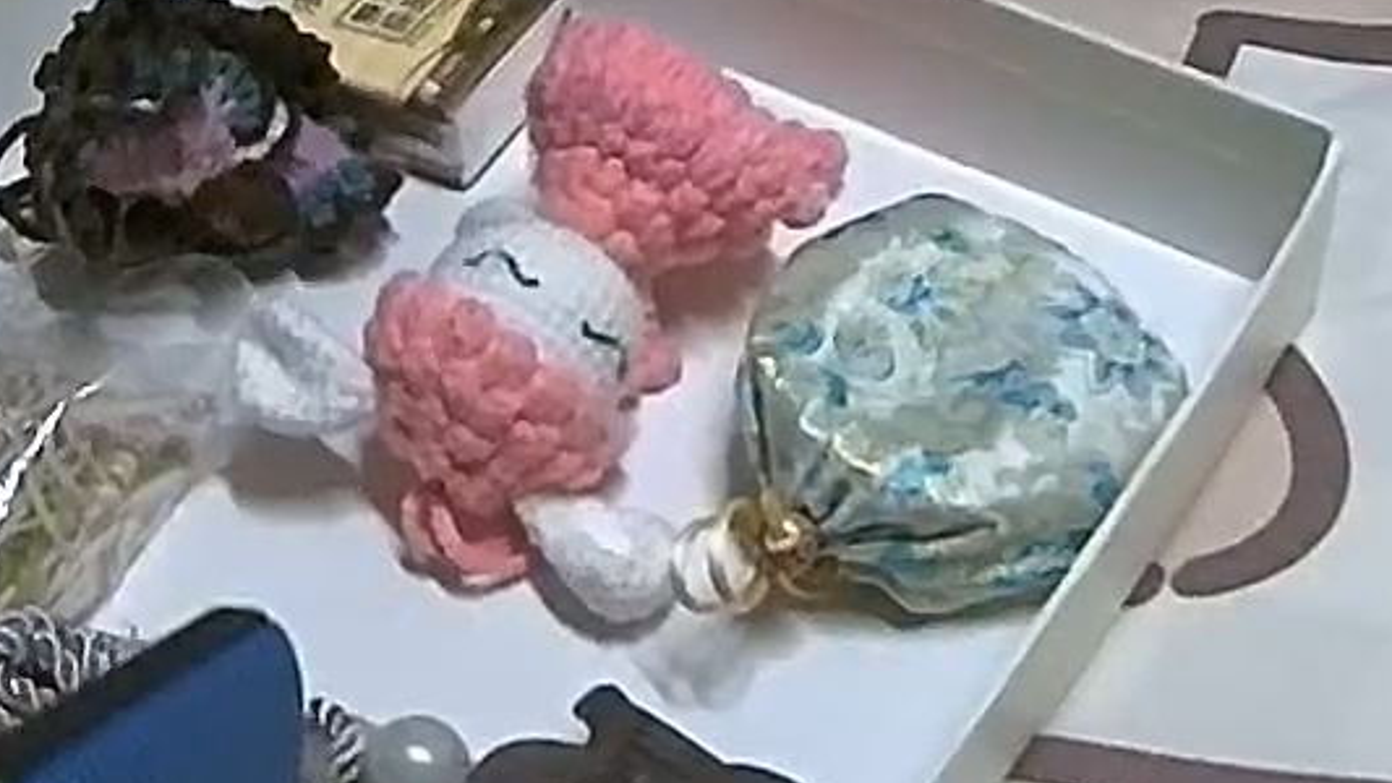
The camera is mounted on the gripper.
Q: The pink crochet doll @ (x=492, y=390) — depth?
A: Approximately 353 mm.
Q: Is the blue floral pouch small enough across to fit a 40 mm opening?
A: No
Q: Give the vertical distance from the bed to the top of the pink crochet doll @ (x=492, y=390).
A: Its top is 63 mm up.
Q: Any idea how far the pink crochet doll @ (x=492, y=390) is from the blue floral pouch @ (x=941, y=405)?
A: Close to 84 mm.
